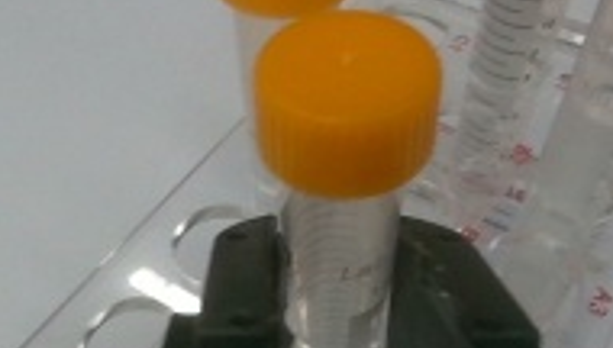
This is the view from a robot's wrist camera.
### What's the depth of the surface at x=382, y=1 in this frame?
It's roughly 172 mm from the lens.

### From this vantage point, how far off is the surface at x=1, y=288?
That's 198 mm.

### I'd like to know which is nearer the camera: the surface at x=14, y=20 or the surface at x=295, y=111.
Should be the surface at x=295, y=111.

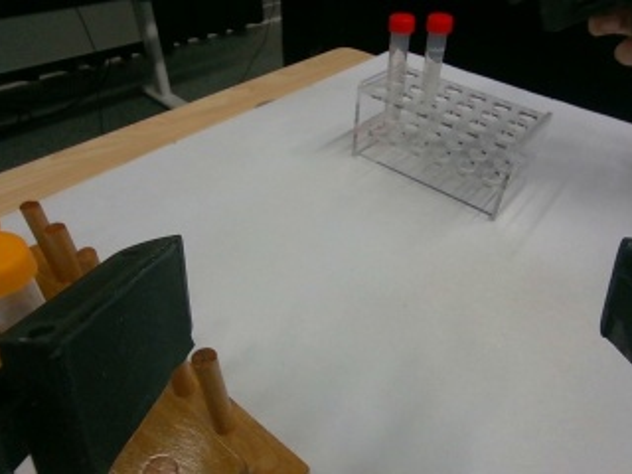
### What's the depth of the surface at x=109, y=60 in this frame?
It's roughly 2104 mm from the lens.

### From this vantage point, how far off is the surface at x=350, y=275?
That's 310 mm.

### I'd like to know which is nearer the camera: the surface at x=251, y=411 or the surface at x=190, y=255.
Should be the surface at x=251, y=411.

